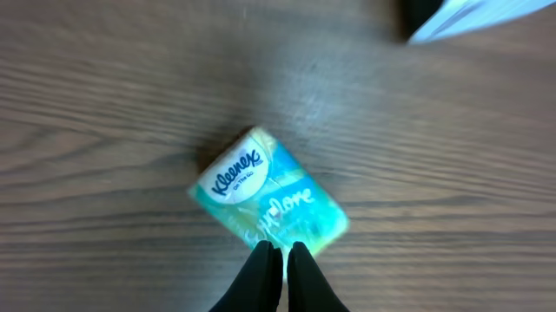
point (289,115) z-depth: 16.9 centimeters
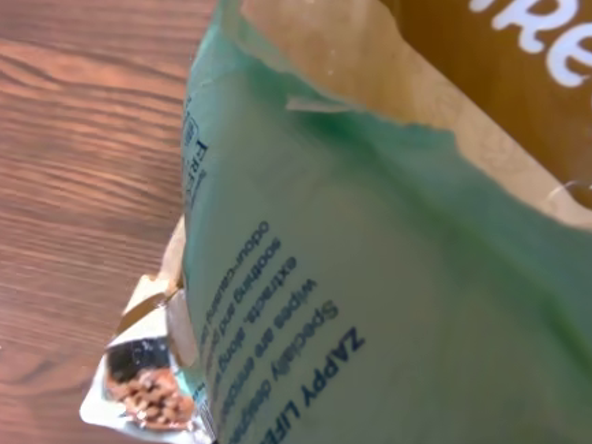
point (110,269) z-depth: 22.2 centimeters
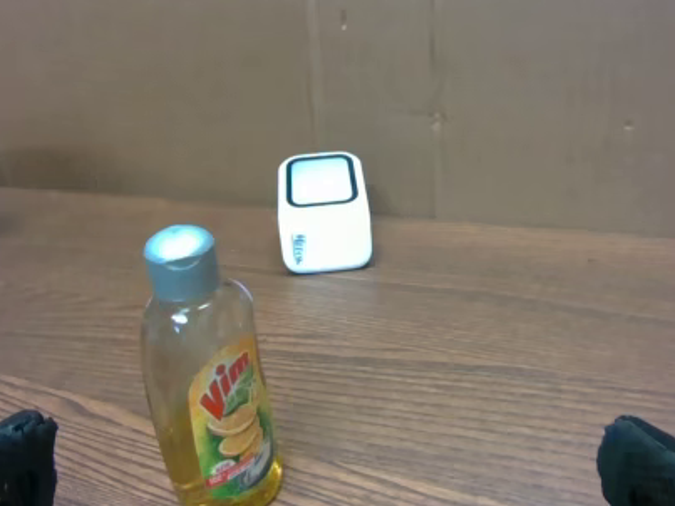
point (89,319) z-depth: 50.2 centimeters
